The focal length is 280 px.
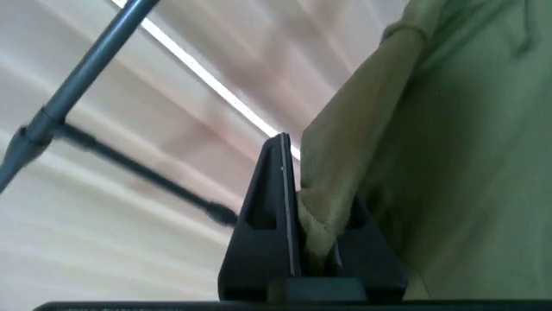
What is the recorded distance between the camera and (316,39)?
577 millimetres

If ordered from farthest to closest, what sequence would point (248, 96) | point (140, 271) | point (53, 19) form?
point (140, 271) → point (248, 96) → point (53, 19)

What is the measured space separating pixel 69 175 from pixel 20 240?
0.275m

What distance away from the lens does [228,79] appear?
22.71 inches

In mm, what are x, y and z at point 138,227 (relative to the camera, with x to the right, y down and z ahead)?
(-376, 201, 772)

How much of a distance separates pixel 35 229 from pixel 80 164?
0.261 m

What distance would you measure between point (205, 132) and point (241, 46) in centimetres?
20.6

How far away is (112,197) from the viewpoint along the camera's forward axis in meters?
0.683

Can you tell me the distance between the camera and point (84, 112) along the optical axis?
54.6cm

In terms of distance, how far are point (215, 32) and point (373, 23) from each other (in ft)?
1.083

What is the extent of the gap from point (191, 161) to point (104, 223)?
306 mm

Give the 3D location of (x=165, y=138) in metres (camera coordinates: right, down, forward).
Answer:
(-0.243, -0.036, 0.625)

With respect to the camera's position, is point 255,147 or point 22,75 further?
point 255,147

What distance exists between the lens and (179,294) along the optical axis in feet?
3.427

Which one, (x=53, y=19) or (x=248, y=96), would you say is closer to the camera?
(x=53, y=19)

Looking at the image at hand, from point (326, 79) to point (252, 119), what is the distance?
0.193 m

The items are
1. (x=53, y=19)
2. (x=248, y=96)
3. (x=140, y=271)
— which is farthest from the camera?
(x=140, y=271)

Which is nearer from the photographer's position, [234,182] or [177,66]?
[177,66]

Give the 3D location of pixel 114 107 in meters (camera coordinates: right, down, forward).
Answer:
(-0.319, -0.094, 0.557)

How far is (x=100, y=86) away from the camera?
532 mm

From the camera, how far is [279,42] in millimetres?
559

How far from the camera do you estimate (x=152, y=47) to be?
50.1 cm

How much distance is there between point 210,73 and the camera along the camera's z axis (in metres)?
0.560
